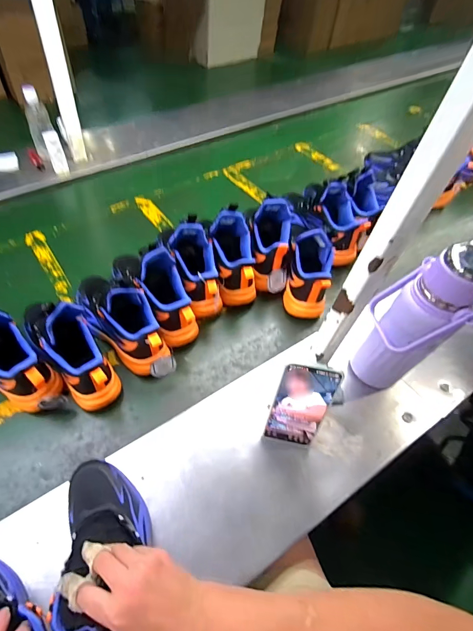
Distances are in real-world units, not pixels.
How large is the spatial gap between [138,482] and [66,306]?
0.932ft

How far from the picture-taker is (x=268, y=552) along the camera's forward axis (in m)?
0.452

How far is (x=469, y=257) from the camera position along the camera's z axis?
46.2cm

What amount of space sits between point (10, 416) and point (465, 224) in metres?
1.182

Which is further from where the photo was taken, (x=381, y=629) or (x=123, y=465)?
(x=123, y=465)

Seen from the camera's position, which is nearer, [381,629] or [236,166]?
[381,629]

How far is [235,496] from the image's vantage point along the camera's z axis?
0.484 metres

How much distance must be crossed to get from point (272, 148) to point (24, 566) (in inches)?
48.57

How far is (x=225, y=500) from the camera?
1.572ft

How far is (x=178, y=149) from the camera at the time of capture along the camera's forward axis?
1.106 meters

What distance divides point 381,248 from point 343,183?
0.539 metres

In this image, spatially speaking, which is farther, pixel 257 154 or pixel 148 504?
pixel 257 154

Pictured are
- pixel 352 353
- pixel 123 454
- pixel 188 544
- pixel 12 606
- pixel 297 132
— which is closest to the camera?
pixel 12 606

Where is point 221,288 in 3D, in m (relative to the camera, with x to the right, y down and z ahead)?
(-0.038, -0.054, 0.709)

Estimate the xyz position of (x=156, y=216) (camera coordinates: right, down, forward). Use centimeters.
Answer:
(-22.1, -25.8, 90.6)

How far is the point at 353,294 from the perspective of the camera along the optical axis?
36.5 centimetres

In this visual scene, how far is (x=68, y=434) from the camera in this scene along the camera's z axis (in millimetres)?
519

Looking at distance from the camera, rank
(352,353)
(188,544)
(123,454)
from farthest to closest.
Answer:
(352,353) > (123,454) > (188,544)

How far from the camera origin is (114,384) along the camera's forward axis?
0.549 metres

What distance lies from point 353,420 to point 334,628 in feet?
1.128

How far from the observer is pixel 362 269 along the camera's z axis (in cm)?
34.5

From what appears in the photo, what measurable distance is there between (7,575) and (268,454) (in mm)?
374

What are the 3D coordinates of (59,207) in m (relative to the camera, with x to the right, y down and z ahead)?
(-0.555, -0.330, 1.018)
